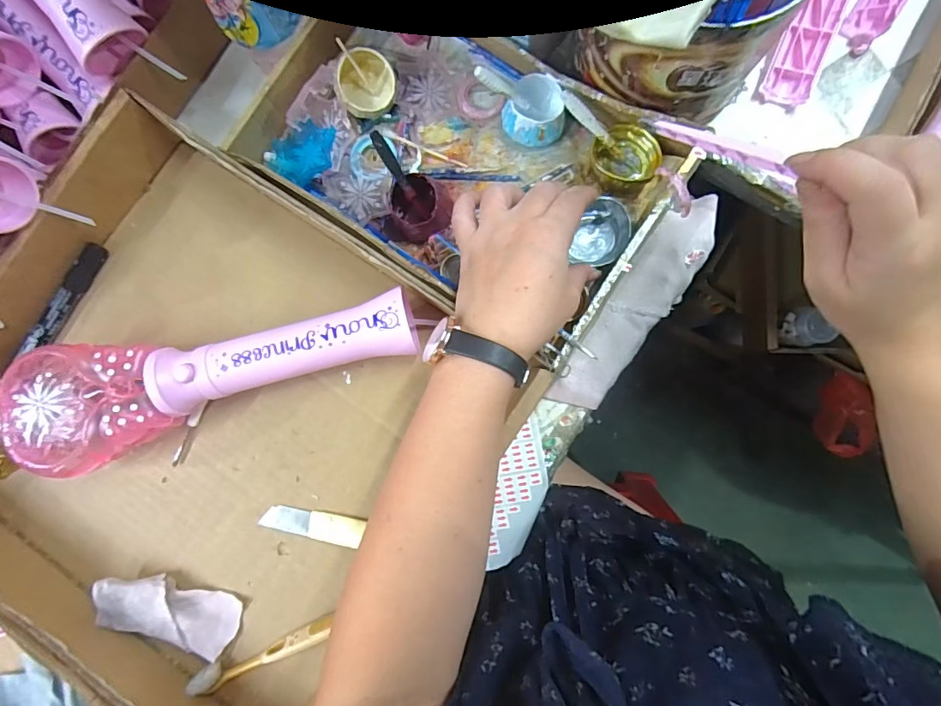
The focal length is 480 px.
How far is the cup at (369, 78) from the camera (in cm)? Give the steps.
Opposite edges: (366, 47), (366, 119)
Physical size ≈ 5.6 cm
Size in pixels = 119 − 47 = 72 px
Distance = focal length × physical size / size in pixels = 480 × 5.6 / 72 = 37.3 cm
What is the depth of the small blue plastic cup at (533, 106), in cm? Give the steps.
Opposite edges: (534, 73), (534, 148)
Physical size ≈ 5.6 cm
Size in pixels = 148 − 73 = 75 px
Distance = focal length × physical size / size in pixels = 480 × 5.6 / 75 = 35.8 cm
